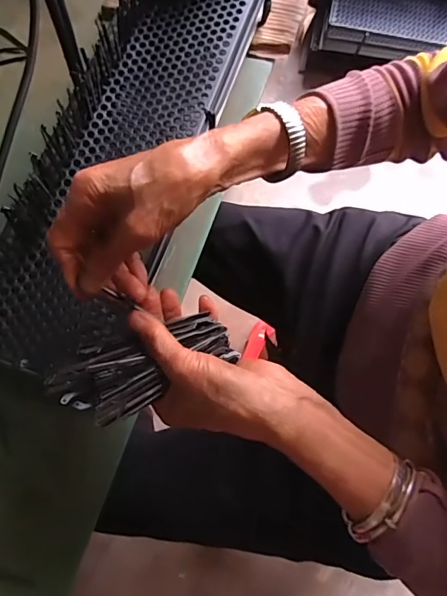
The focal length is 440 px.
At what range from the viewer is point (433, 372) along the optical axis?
373 millimetres

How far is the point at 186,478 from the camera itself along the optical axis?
1.701 ft

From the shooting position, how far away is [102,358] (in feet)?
1.035

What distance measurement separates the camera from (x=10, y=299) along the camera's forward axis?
379 millimetres

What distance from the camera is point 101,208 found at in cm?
27.7

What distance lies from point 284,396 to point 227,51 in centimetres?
38.0

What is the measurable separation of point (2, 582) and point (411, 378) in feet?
1.337

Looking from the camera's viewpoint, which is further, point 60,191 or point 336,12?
point 336,12

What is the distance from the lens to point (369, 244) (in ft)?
1.770

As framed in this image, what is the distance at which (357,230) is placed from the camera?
22.00 inches

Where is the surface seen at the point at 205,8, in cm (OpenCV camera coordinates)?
(-2.5, -32.6, 48.5)

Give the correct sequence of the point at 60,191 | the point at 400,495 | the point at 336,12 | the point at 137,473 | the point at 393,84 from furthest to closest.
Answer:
the point at 336,12 → the point at 137,473 → the point at 60,191 → the point at 393,84 → the point at 400,495

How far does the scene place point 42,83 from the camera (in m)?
0.543

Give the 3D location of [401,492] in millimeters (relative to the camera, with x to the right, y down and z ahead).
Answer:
(109, 122, 299)

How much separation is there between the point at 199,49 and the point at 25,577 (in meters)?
0.558

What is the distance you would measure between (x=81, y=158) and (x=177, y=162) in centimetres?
19.4

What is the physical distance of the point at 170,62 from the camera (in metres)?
0.467

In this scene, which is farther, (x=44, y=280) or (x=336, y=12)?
(x=336, y=12)

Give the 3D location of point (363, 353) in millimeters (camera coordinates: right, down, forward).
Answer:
(127, 51, 435)

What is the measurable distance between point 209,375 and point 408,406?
0.186 meters

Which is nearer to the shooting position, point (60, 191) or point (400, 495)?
point (400, 495)

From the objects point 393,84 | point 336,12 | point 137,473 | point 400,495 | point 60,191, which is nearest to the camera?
point 400,495

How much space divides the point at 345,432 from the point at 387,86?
26.3cm
